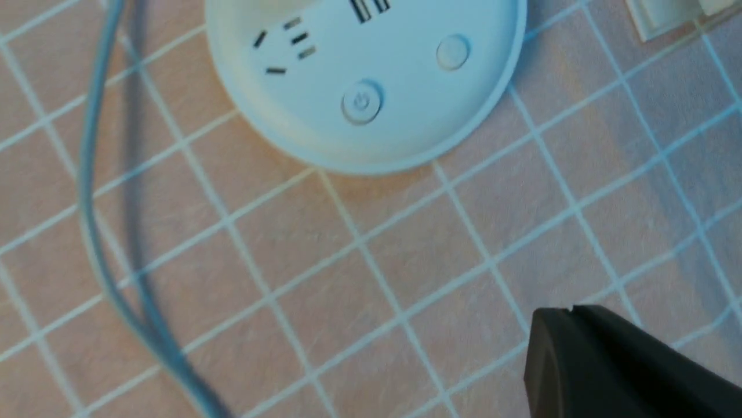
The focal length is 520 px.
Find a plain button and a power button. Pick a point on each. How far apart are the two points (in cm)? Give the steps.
Plain button: pixel (453, 51), depth ≈ 21.3 cm
Power button: pixel (360, 103), depth ≈ 21.0 cm
Gap in the image plane ≈ 4.3 cm
Depth gap = 21.3 - 21.0 = 0.3 cm
Straight-line distance = √(gap in the image plane² + depth gap²) = √(4.3² + 0.3²) = 4.3 cm
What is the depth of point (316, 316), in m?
0.243
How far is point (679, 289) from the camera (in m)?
0.254
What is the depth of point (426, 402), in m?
0.248
